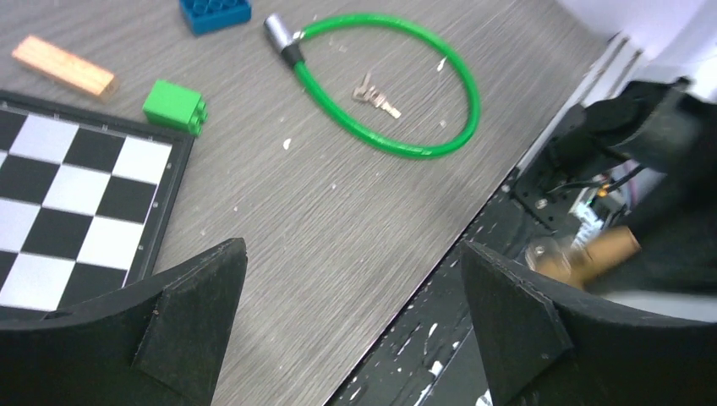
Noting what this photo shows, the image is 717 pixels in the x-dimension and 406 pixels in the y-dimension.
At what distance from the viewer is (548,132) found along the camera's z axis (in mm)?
472

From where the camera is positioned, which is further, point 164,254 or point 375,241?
point 375,241

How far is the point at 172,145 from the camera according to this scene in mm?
310

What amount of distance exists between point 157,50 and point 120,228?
0.19 metres

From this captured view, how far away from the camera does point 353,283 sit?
0.34 meters

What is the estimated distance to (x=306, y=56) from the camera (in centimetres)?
40.4

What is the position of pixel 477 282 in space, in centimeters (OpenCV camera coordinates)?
(4.2, 2.7, 12.8)

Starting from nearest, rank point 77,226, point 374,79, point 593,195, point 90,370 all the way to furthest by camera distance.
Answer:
point 90,370 → point 77,226 → point 374,79 → point 593,195

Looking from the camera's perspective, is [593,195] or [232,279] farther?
[593,195]

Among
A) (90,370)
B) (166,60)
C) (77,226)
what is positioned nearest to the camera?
(90,370)

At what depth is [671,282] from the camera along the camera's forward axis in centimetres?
19.5

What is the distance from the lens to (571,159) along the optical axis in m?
0.42

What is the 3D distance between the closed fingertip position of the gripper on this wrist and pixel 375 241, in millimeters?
208

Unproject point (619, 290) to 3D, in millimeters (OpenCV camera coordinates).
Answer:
(152, 50, 210)

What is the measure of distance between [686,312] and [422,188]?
0.23 metres

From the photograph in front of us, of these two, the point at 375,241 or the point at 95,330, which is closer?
the point at 95,330

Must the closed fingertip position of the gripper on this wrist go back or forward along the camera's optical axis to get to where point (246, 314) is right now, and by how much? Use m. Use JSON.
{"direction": "forward", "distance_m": 0.153}

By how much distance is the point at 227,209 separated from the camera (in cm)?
32.6

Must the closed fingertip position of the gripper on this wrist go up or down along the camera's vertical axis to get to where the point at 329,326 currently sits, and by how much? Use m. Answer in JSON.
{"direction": "down", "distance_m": 0.088}

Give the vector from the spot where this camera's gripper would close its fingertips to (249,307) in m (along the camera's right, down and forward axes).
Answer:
(-0.088, 0.068, 0.155)

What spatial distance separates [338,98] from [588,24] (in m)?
0.47

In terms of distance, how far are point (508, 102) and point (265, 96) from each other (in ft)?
1.00

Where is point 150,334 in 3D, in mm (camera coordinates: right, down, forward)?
(-47, 29, 81)

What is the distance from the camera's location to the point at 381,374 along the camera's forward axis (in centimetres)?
31.7

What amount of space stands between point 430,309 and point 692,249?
20.8cm

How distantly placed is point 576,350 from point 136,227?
30.2 cm

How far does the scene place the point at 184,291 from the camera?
97 millimetres
